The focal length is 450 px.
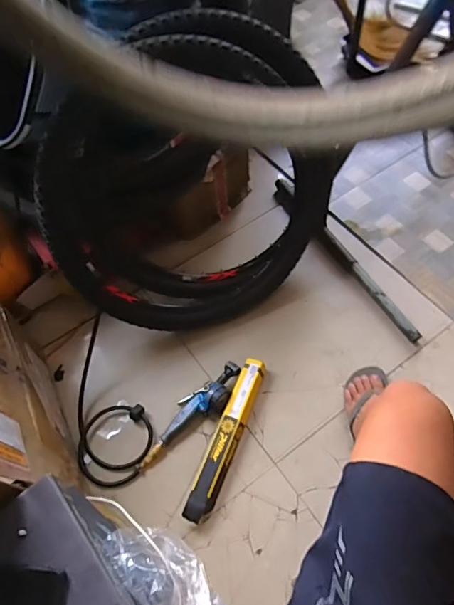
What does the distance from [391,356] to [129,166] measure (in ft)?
2.578

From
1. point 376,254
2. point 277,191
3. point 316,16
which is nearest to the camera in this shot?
point 376,254

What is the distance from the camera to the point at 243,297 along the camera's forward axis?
3.907ft

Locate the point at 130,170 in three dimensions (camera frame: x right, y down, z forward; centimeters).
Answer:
(-22.6, -31.0, 106.1)

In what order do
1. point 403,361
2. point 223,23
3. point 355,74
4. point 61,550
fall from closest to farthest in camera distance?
point 61,550 < point 223,23 < point 403,361 < point 355,74

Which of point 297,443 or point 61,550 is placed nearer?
point 61,550

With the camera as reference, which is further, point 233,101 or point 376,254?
point 376,254

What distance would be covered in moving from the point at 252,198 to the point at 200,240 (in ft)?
0.697

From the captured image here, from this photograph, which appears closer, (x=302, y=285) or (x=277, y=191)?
(x=302, y=285)

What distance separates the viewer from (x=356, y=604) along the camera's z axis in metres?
0.452

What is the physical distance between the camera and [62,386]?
3.733 feet

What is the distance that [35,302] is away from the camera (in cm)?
127.3

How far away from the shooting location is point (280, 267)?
3.938 feet

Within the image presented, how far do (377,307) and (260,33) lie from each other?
71.2 centimetres

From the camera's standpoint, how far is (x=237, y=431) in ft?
3.405

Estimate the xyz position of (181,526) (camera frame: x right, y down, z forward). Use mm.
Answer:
(-97, 481, 970)

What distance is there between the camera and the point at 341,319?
3.847 feet

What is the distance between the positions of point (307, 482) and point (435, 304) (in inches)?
22.80

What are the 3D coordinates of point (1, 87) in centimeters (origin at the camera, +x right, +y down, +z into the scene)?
(-46.7, -44.5, 93.3)

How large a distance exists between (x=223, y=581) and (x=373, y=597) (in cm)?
55.4

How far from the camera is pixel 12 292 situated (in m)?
1.051

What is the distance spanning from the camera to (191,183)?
1179mm

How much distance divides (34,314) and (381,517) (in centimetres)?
108.7
